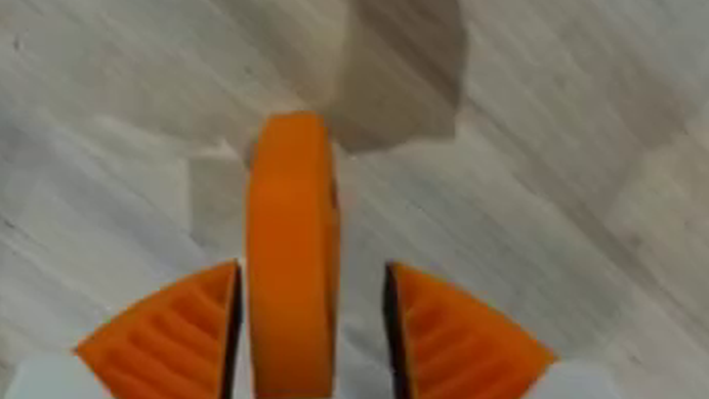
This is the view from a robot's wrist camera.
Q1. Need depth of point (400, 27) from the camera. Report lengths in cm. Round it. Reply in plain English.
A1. From where the picture was taken, point (400, 27) is about 23cm away.

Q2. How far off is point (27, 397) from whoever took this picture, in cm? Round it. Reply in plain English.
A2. From the lens, point (27, 397) is about 14cm away.

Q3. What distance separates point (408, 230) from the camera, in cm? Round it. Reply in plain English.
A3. Seen from the camera, point (408, 230) lies at a depth of 26cm.

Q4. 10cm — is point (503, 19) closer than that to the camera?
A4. nope

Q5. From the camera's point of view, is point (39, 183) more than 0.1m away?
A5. yep

